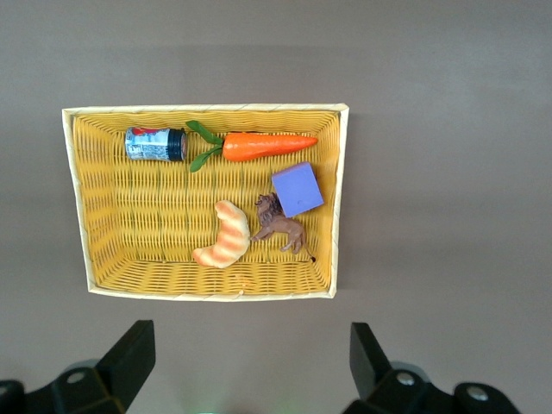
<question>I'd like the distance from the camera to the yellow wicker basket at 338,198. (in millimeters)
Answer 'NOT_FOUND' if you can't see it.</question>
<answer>475</answer>
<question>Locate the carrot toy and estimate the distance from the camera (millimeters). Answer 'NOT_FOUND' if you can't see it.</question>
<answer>260,144, 493 mm</answer>
